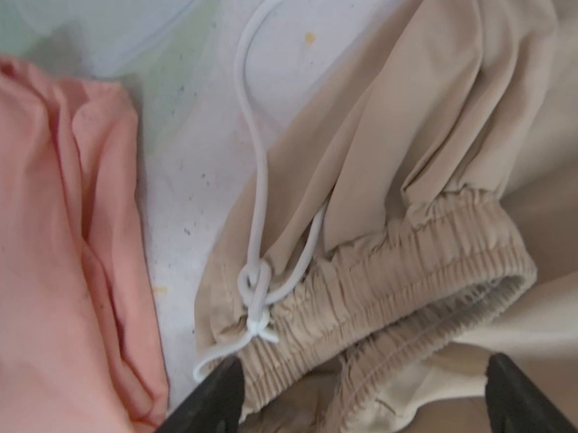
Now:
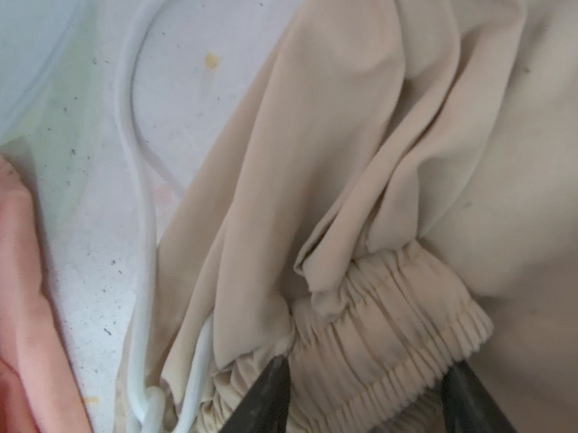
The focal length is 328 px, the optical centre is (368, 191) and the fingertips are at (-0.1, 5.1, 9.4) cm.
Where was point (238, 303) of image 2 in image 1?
[355, 197]
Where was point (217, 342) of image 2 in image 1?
[327, 229]
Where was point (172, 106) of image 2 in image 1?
[275, 64]
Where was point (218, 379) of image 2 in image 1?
[322, 258]
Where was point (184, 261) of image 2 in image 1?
[290, 169]
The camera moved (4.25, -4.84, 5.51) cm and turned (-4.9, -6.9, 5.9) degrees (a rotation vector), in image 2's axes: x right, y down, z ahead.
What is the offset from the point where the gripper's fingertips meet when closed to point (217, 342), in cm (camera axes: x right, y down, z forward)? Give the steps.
In image 1: (327, 229)
Lens distortion: small
Corrected for the turn = (327, 229) rotated by (4.9, 6.9, -5.9) degrees = (369, 203)
Shift in x = 369 - 217 = 152 px
Pixels from centre = 369 - 368 = 1 px
Depth = (focal length * move right - pixels from centre * move ahead) / shift = (328 * 4.25 - 1 * 5.51) / 152 = (1394 - 5.51) / 152 = 1388.49 / 152 = 9.1 cm
Right of the camera: about -4.2 cm
Down from the camera: about 3.9 cm
From the fingertips = (right, down, depth) - fingertips = (-4.2, 3.9, 9.1) - (-0.1, 5.1, 9.4) = (-4.1, -1.2, -0.3) cm
Is that point where the fingertips would close? maybe
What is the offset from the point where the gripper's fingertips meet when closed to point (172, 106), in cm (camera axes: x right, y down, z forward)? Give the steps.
In image 1: (275, 64)
Lens distortion: small
Corrected for the turn = (275, 64) rotated by (4.9, 6.9, -5.9) degrees = (300, 43)
Shift in x = 300 - 172 = 128 px
Pixels from centre = 300 - 368 = -68 px
Depth = (focal length * move right - pixels from centre * move ahead) / shift = (328 * 4.25 - (-68) * 5.51) / 128 = (1394 - (-374.68)) / 128 = 1768.68 / 128 = 13.8 cm
Right of the camera: about -8.2 cm
Down from the camera: about -3.3 cm
From the fingertips = (right, down, depth) - fingertips = (-8.2, -3.3, 13.8) - (-0.1, 5.1, 9.4) = (-8.1, -8.4, 4.4) cm
Is that point where the fingertips would close? no
